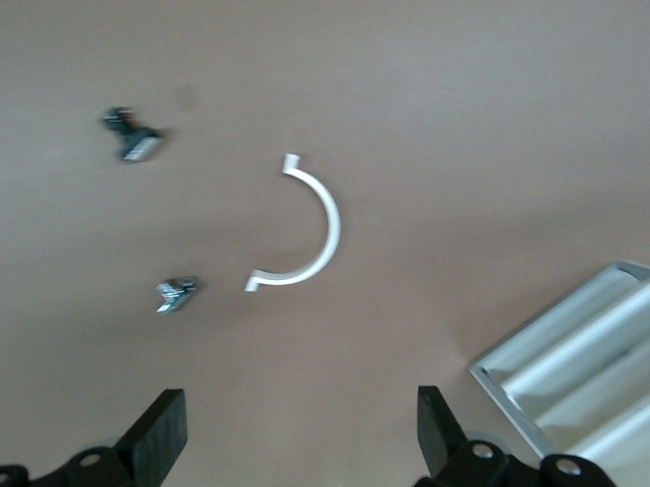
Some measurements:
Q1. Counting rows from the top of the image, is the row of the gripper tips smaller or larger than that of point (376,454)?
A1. Smaller

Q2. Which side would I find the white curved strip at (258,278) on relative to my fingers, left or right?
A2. Left

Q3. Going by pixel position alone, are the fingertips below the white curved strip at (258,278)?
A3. Yes

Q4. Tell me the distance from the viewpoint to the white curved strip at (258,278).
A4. Around 542 mm

